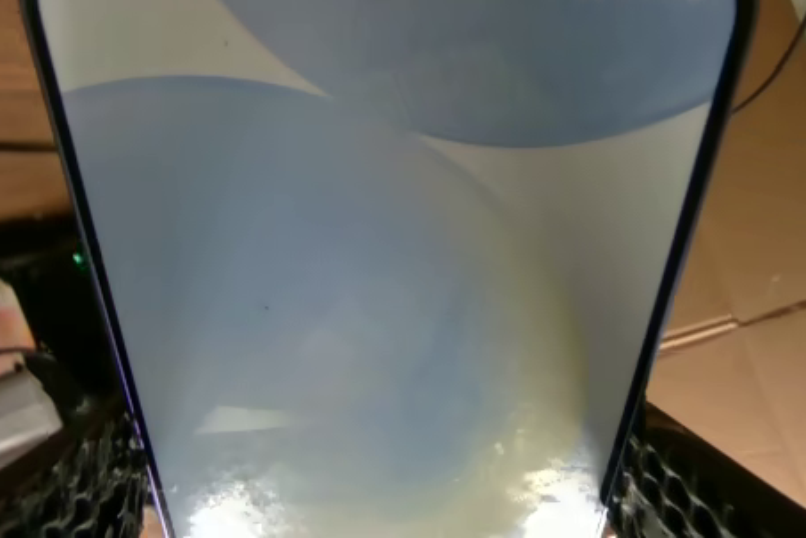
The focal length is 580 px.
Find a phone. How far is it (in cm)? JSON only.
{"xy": [386, 109], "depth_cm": 6.4}
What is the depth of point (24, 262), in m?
0.414
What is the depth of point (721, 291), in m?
0.858
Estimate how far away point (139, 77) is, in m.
0.062
